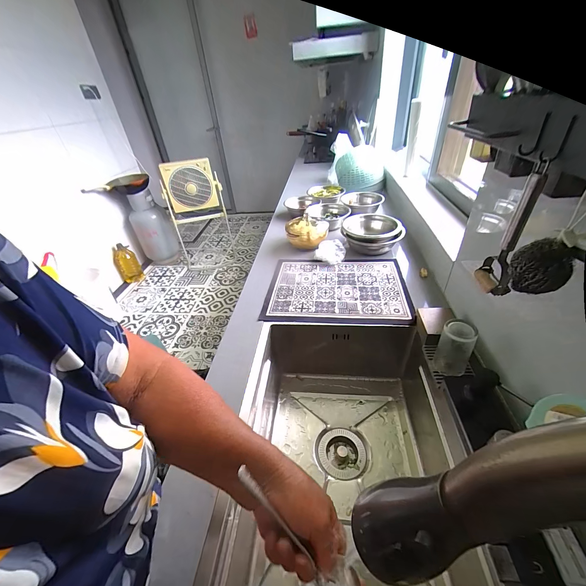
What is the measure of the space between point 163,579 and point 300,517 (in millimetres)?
239

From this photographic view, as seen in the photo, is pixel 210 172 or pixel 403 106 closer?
pixel 403 106

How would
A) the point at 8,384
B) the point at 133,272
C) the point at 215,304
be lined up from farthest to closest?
1. the point at 133,272
2. the point at 215,304
3. the point at 8,384

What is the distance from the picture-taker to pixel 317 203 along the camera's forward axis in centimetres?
120.4

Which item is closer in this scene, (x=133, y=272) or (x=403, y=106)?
(x=403, y=106)

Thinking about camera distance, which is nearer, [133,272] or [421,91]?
[421,91]

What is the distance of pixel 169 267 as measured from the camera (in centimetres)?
263.2

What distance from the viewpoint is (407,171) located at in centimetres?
120.2

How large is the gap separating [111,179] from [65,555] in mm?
2662

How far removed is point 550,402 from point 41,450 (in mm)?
436

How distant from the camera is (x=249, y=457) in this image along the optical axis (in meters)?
0.292

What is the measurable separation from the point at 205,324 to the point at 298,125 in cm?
173.6

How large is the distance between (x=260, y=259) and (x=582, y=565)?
3.019 ft

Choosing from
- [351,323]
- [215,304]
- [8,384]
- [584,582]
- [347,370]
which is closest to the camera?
[8,384]

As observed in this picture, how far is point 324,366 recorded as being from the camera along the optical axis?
88.8cm

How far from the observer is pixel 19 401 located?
162 millimetres

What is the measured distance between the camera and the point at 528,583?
28.5cm

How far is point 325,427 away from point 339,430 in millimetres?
35

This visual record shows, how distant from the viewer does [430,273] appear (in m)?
0.811

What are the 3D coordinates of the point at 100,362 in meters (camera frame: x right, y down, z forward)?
(-0.171, 0.062, 0.239)

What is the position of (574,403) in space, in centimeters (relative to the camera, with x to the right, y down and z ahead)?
(28.2, 11.1, 27.0)

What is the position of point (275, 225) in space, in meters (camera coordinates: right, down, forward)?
(-0.076, -0.291, 1.170)

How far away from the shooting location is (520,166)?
391mm
